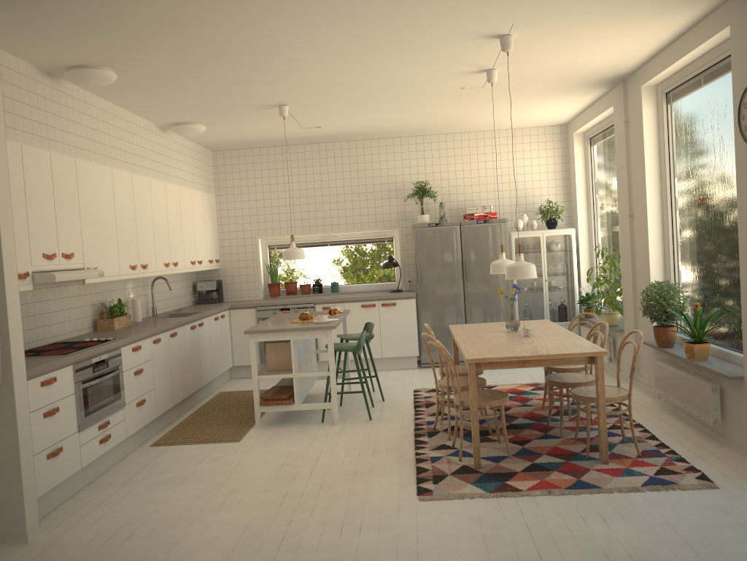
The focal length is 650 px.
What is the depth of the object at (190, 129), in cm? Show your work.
Opposite edges: (170, 129), (206, 129)
Physical span ≈ 37.1 cm
Apparent span = 206 − 170 = 36 px
Distance = focal length × physical span / apparent span = 650 × 37.1 / 36 = 669.9 cm
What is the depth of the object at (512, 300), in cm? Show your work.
Opposite edges: (514, 283), (513, 331)
Physical span ≈ 38.7 cm
Apparent span = √((514 − 513)² + (331 − 283)²) = 48 px
Distance = focal length × physical span / apparent span = 650 × 38.7 / 48 = 524.1 cm
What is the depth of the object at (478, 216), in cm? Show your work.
Opposite edges: (463, 217), (497, 215)
Physical span ≈ 41.5 cm
Apparent span = √((497 − 463)² + (217 − 215)²) = 34 px
Distance = focal length × physical span / apparent span = 650 × 41.5 / 34 = 793.4 cm
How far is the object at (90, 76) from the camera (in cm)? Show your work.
Opposite edges: (64, 76), (117, 76)
Physical span ≈ 38.0 cm
Apparent span = 117 − 64 = 53 px
Distance = focal length × physical span / apparent span = 650 × 38.0 / 53 = 466.0 cm
